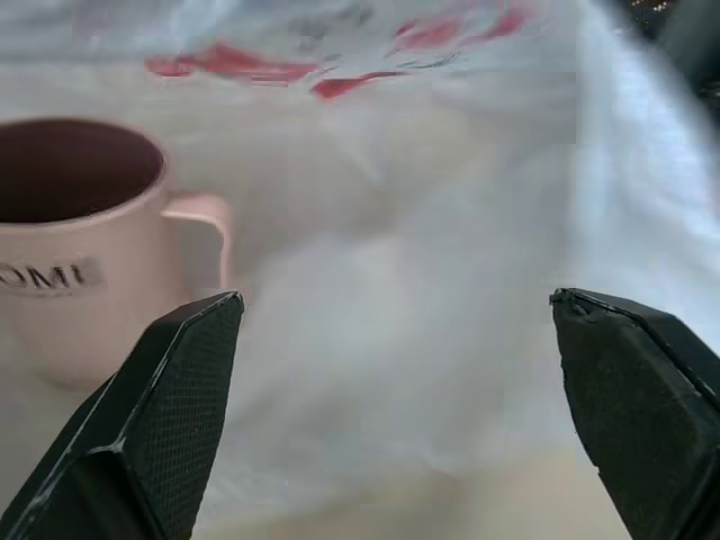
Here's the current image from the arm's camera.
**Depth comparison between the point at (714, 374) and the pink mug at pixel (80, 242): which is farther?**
The pink mug at pixel (80, 242).

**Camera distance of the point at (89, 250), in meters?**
0.150 m.

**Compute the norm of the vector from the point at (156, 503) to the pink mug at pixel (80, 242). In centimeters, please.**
11.4 cm.

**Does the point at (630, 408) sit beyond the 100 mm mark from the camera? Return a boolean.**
False

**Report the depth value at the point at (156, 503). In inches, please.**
2.4 in.

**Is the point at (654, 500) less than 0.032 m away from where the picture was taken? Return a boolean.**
False

